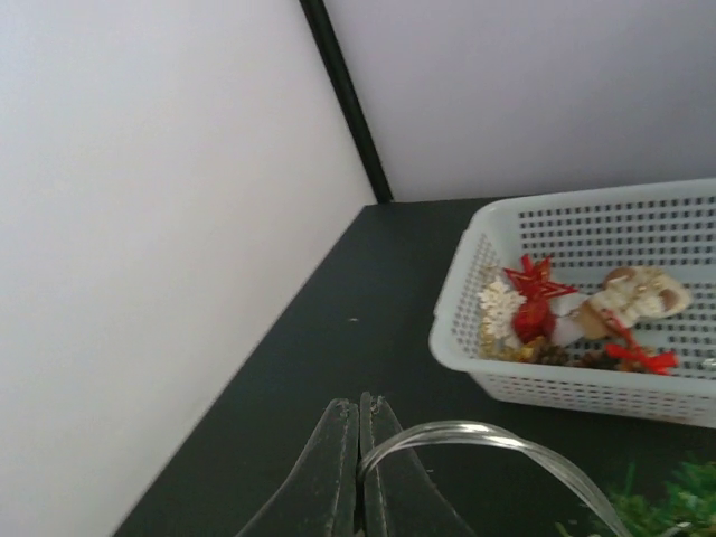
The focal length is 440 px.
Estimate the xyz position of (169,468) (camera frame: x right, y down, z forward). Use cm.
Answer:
(-23.9, 24.8, 54.7)

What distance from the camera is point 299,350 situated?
632mm

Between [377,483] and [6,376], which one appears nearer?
[377,483]

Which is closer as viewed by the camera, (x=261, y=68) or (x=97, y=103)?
(x=97, y=103)

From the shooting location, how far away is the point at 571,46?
0.625 meters

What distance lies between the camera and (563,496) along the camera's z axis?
1.204ft

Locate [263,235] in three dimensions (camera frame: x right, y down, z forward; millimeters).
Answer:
(-148, -55, 680)

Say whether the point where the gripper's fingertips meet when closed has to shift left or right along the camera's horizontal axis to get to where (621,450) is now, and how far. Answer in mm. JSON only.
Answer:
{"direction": "right", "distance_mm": 228}

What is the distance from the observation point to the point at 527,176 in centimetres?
78.3

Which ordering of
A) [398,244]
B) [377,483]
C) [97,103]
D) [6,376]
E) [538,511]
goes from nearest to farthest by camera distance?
[377,483] < [538,511] < [6,376] < [97,103] < [398,244]

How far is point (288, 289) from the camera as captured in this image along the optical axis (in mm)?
730

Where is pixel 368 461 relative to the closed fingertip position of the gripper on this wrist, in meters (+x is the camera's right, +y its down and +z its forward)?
(0.001, -0.004, -0.029)

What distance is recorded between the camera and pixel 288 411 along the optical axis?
551mm

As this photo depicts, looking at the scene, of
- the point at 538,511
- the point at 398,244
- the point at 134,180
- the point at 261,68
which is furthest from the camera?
the point at 398,244

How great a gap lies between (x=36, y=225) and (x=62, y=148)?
8.3 cm

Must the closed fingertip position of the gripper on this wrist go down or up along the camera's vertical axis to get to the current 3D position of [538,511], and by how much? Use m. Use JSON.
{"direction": "down", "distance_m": 0.169}

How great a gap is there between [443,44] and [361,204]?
330 millimetres

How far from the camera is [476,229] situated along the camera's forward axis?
528 mm

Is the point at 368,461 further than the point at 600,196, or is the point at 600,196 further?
the point at 600,196

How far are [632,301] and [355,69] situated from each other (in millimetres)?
600

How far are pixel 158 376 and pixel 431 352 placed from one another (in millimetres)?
340

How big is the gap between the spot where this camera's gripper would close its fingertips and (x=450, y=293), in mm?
374

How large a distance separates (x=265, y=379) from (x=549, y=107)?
602 millimetres

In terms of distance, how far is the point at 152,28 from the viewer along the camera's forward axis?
0.517 metres

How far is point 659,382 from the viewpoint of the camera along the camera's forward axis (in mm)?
307

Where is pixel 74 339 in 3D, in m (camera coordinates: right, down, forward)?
(-0.302, 0.073, 0.461)

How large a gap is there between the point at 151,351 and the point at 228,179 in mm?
254
